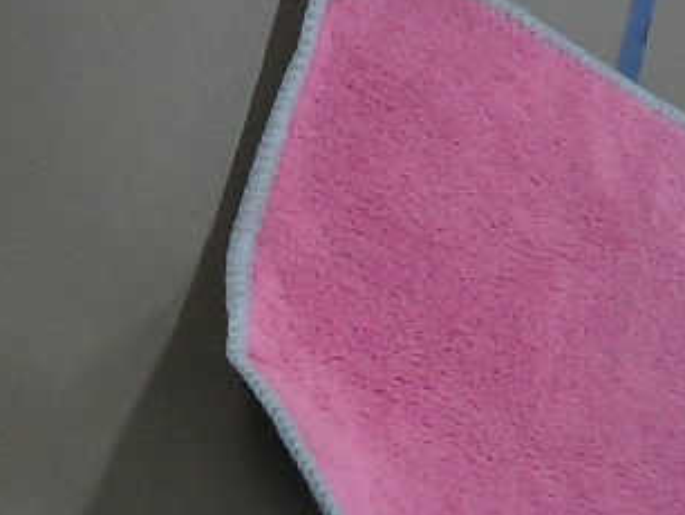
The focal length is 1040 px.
Of the two, point (162, 148) and point (560, 211), which is closest to the camera?
=> point (162, 148)
What's the z-distance of point (598, 276) from the camera? Give it in inches.
=> 11.9
Compute the norm of the vector from point (560, 211) to point (23, 148). Give it in inches.
=> 5.9
Point (155, 312) — depth? Give it in inches.
=> 9.3
Find the depth of point (677, 437). Give it in inches.
=> 12.4
Verify: point (524, 97) has smaller depth from the camera than point (23, 148).
=> No.
